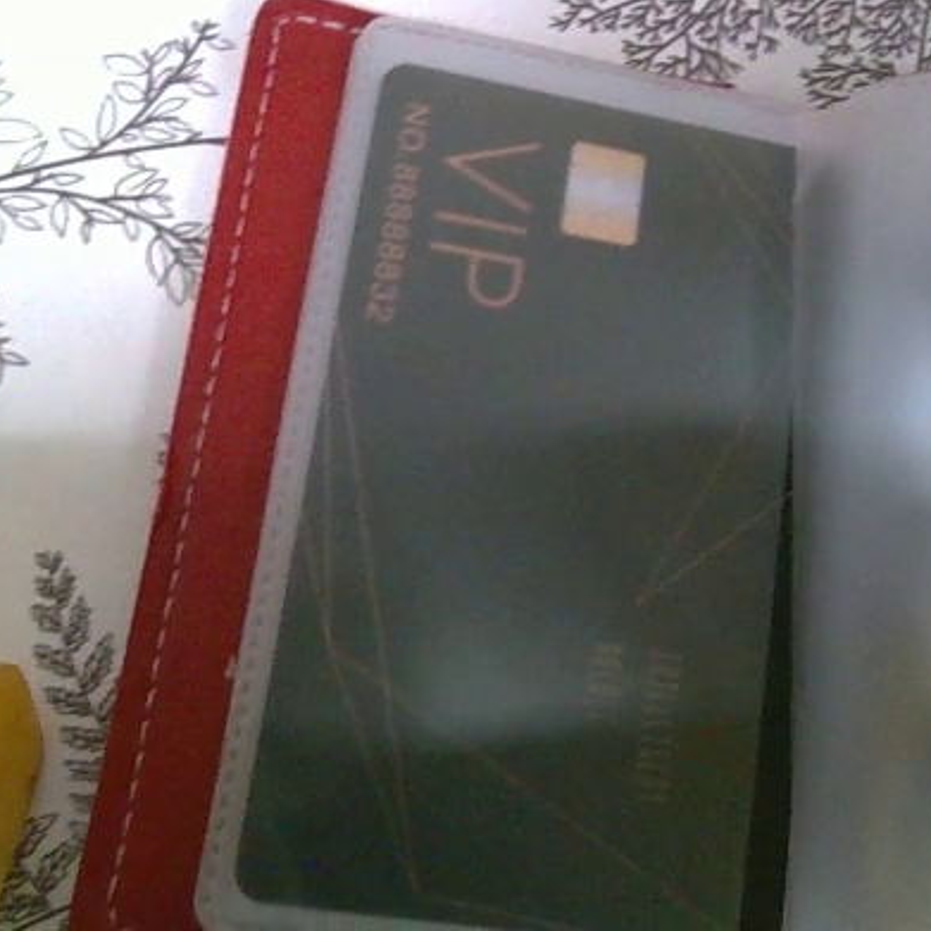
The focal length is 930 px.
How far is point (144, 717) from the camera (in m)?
0.094
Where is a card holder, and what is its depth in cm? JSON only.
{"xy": [196, 503], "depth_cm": 9.9}
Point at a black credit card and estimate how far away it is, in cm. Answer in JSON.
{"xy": [541, 503], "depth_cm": 9.7}
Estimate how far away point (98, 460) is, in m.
0.103
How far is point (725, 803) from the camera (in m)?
0.093
